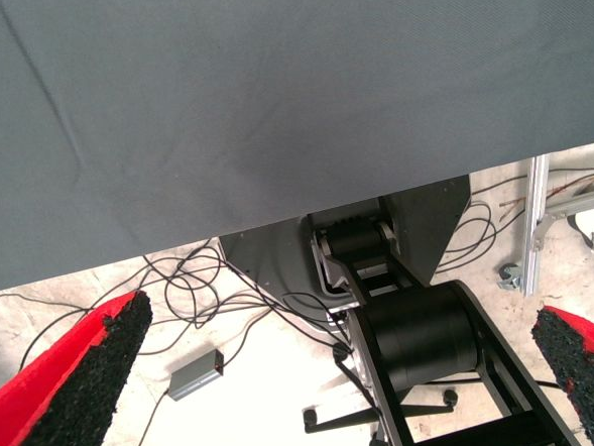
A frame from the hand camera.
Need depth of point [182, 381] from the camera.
approximately 1.431 m
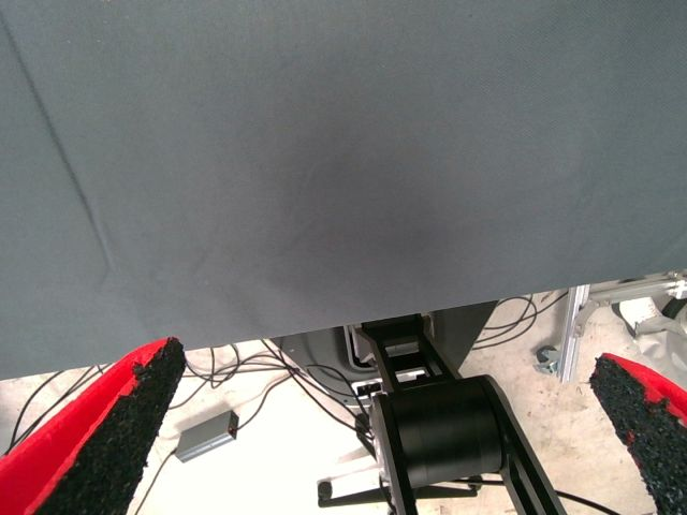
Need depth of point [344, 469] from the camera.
approximately 1.616 m
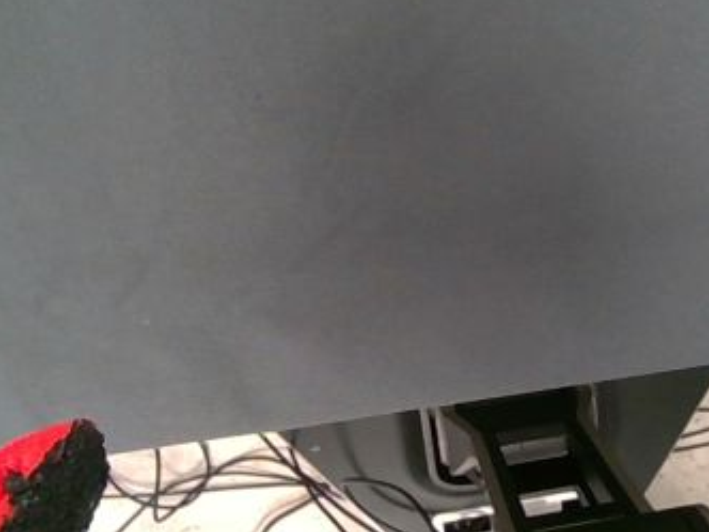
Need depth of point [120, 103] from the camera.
approximately 0.222 m
